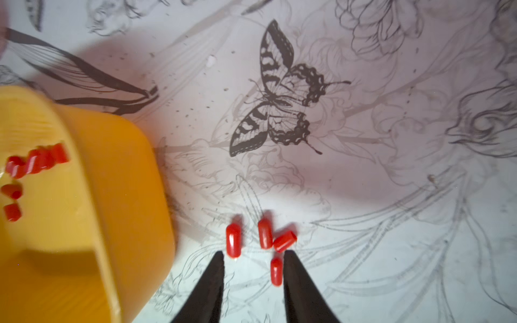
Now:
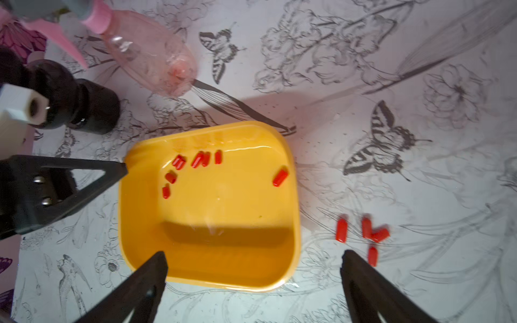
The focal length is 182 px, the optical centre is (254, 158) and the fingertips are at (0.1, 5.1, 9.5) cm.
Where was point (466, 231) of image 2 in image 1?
[399, 220]
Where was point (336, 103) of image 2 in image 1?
[208, 36]
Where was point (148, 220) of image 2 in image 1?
out of view
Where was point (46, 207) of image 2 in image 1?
out of view
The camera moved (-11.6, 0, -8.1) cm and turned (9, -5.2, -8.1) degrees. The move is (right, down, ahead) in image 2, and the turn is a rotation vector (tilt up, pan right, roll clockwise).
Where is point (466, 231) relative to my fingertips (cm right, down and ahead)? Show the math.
Match in image 1: (399, 220)
Lens distortion: small
Corrected for the turn = (399, 220) rotated by (-9, 5.2, 8.1) degrees = (428, 286)
Disparity in y = 286 − 231 = 55 px
Pixels from centre = 286 − 158 = 128 px
Depth = (focal length × move down − pixels from centre × move ahead) ÷ disparity = (182 × 0 − 128 × (-8.1)) ÷ 55 = (0 − (-1036.8)) ÷ 55 = 1036.8 ÷ 55 = 18.9 cm
Right of the camera ≈ 22.2 cm
Down from the camera ≈ 7.1 cm
From the fingertips = (right, down, depth) − fingertips = (22.2, 7.1, 18.9) − (0.1, 5.1, 9.5) = (22.1, 2.0, 9.4) cm
Is that point where the fingertips would close? no
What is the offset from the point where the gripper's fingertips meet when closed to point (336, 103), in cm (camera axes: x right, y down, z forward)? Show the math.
Match in image 1: (208, 36)
Lens distortion: small
Corrected for the turn = (208, 36) rotated by (-9, 5.2, 8.1) degrees = (242, 72)
Disparity in x = 242 − 336 = -94 px
Pixels from centre = 242 − 254 = -12 px
Depth = (focal length × move right − pixels from centre × move ahead) ÷ disparity = (182 × (-11.6) − (-12) × (-8.1)) ÷ (-94) = (-2111.2 − 97.2) ÷ (-94) = -2208.4 ÷ (-94) = 23.5 cm
Right of the camera ≈ 10.7 cm
Down from the camera ≈ -6.7 cm
From the fingertips = (right, down, depth) − fingertips = (10.7, -6.7, 23.5) − (0.1, 5.1, 9.5) = (10.6, -11.8, 14.0) cm
Is that point where the fingertips would close? no
